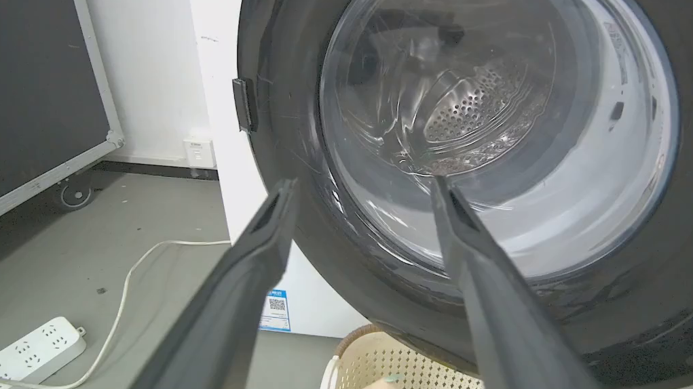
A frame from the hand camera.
Question: How far does the spot at pixel x=108, y=311 lie from the point of view of this shot?
a. 0.177 m
b. 0.357 m
c. 1.451 m
d. 0.720 m
Answer: d

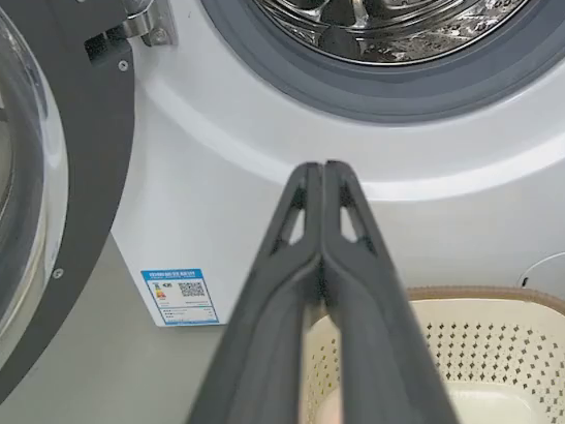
Question: How far does the spot at pixel x=184, y=355 lie from the point of view of this shot?
a. 1.116 m
b. 0.664 m
c. 0.395 m
d. 1.878 m
Answer: b

